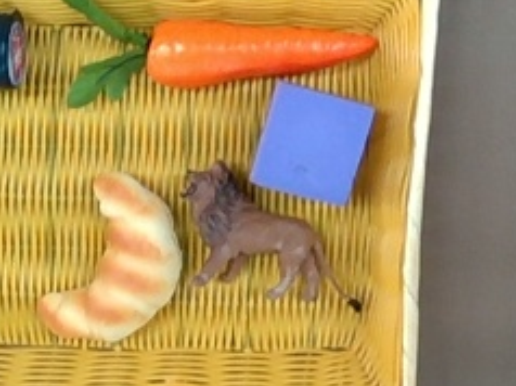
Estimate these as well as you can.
<question>3 centimeters: is the purple block at (x=313, y=142) wider than that?
1) No
2) Yes</question>
<answer>2)</answer>
<question>What distance is there between the carrot at (x=187, y=53) and the purple block at (x=313, y=142)?
1) 9.6 centimeters
2) 20.7 centimeters</question>
<answer>1)</answer>
<question>How far does the camera sit from the purple block at (x=313, y=142)?
1) 49.4 centimeters
2) 27.4 centimeters</question>
<answer>1)</answer>
